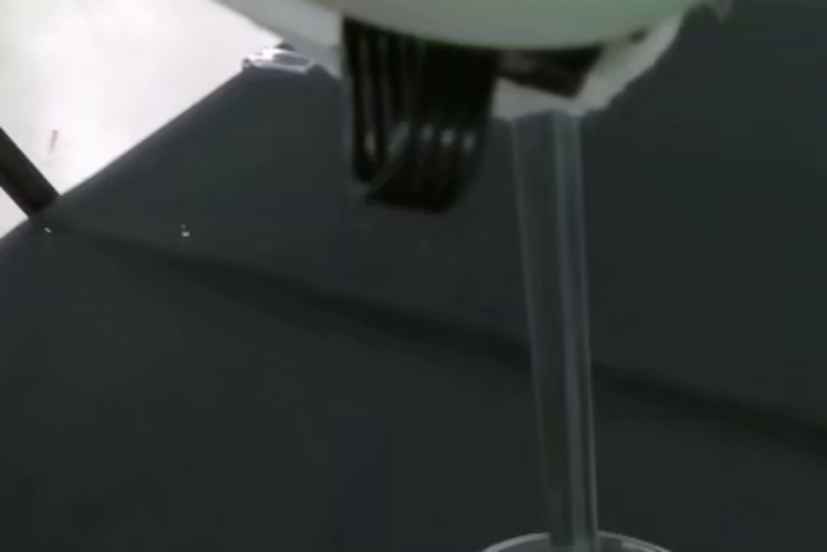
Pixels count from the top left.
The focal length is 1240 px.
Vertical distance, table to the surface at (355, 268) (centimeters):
0
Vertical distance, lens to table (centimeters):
29
